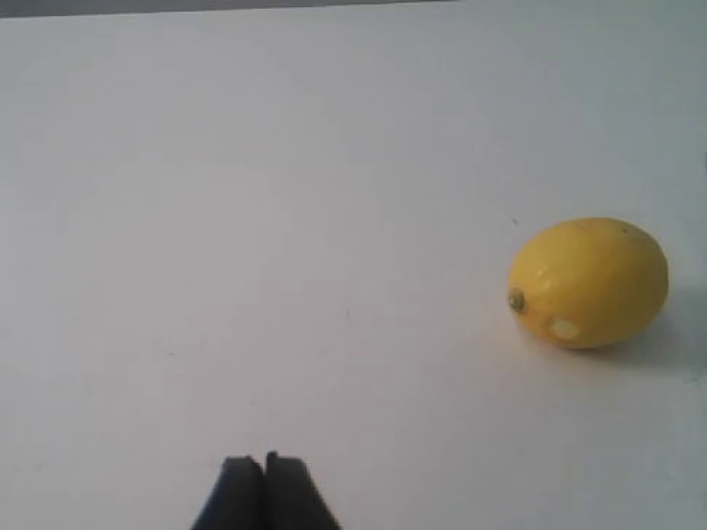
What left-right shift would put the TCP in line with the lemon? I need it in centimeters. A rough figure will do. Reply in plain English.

13cm right to line up with the lemon.

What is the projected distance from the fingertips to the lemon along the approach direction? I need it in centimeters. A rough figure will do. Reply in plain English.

The lemon: 17cm.

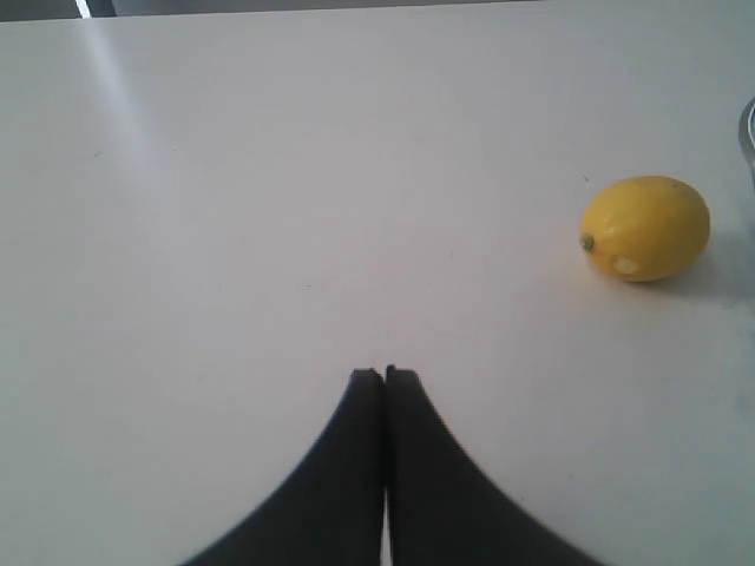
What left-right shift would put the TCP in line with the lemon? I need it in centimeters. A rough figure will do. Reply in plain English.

13cm right to line up with the lemon.

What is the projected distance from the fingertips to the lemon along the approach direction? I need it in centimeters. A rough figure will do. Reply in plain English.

The lemon: 17cm.

